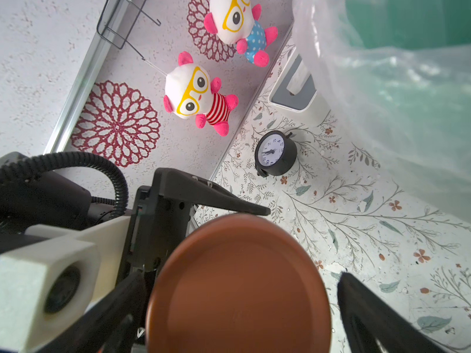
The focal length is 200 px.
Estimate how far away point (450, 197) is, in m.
0.091
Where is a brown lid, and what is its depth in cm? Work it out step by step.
Pixel: (239, 297)
Endpoints: (155, 282), (322, 283)
Apparent size = sqrt((322 - 155)^2 + (283 - 282)^2) = 167 px
Physical size ≈ 7.1 cm
Distance = focal length * physical size / apparent size = 200 * 7.1 / 167 = 8.5 cm
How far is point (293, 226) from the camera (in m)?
0.378
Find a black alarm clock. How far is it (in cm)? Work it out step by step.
Pixel: (276, 148)
Endpoints: (254, 154), (297, 152)
Apparent size = sqrt((297 - 254)^2 + (154 - 152)^2) = 43 px
Physical size ≈ 9.3 cm
Distance = focal length * physical size / apparent size = 200 * 9.3 / 43 = 43.3 cm
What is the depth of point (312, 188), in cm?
37.3
